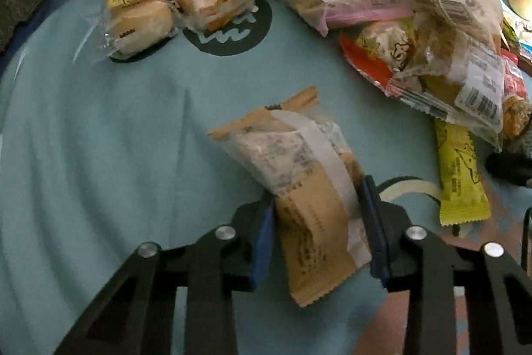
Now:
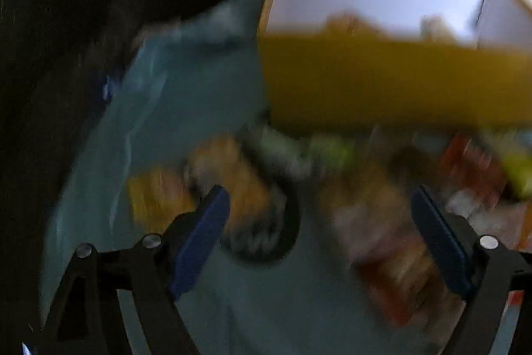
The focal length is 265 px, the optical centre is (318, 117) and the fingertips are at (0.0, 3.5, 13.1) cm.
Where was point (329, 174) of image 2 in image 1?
out of view
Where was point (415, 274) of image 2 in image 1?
[397, 34]
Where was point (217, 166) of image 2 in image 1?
out of view
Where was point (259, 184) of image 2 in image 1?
out of view
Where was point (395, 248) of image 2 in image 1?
[372, 14]
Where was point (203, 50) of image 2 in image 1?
out of view
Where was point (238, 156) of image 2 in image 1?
out of view
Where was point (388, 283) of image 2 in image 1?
[368, 45]
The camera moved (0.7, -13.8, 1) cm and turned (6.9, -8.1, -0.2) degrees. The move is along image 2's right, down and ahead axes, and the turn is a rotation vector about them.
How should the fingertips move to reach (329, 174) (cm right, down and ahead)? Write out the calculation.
Same point in image 1: out of view, so can't triangulate
Depth by eye ≈ 19.3 cm
Right of the camera = (x - centre x) * depth / focal length = (329 - 318) * 19.3 / 265 = 0.8 cm
Down from the camera = (y - centre y) * depth / focal length = (174 - 117) * 19.3 / 265 = 4.2 cm
From the fingertips = (right, down, depth) - fingertips = (0.8, 4.2, 19.3) - (0.0, 3.5, 13.1) = (0.8, 0.7, 6.2) cm
Between the fingers? no
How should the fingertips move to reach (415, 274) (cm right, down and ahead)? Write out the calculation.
Same point in image 1: (397, 34)
Lens distortion: too large to triangulate
Depth by eye ≈ 14.6 cm
Right of the camera ≈ 6.5 cm
Down from the camera ≈ 10.5 cm
From the fingertips = (right, down, depth) - fingertips = (6.5, 10.5, 14.6) - (0.0, 3.5, 13.1) = (6.5, 7.0, 1.5) cm
Between the fingers? no
